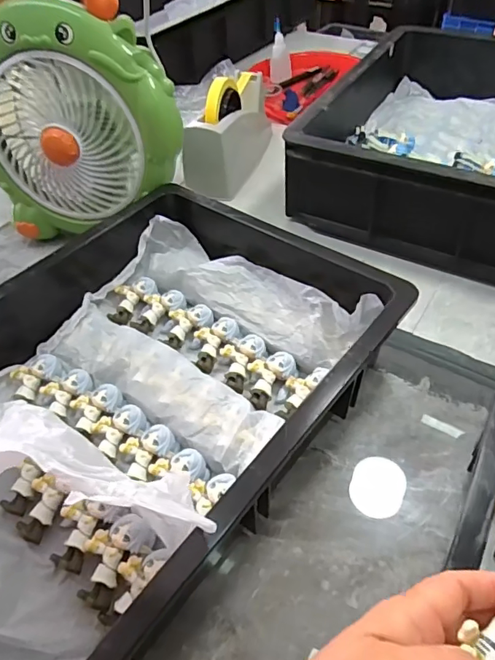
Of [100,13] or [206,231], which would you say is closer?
[100,13]

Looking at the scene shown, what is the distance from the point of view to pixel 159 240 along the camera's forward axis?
1.767 ft

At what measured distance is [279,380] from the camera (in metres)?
0.441

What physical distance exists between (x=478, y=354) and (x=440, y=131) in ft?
1.188

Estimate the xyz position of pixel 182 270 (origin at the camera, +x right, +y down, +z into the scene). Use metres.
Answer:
(-0.069, -0.062, 0.511)

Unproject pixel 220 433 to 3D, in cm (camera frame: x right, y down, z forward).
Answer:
(-2.2, 8.4, 39.3)

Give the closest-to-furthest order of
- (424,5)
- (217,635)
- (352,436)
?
(217,635), (352,436), (424,5)

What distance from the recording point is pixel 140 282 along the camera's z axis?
0.522m

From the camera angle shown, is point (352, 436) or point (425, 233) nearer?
point (352, 436)

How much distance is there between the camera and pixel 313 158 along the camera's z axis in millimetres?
541

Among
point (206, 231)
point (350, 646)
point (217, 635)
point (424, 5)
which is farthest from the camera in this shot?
point (424, 5)

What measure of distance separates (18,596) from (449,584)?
0.283 m

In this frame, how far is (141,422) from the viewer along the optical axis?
0.408 metres

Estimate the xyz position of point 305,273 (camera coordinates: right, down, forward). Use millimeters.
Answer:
(62, -61, 521)

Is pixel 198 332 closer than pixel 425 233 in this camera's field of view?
Yes

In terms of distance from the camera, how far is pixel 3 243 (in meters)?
0.651

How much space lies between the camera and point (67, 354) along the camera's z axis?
0.464 meters

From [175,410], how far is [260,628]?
17.2 cm

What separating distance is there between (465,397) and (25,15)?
1.744 feet

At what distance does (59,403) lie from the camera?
0.429 metres

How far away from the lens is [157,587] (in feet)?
0.874

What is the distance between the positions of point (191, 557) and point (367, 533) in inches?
6.16

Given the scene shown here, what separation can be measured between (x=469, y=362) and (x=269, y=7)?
0.882 meters
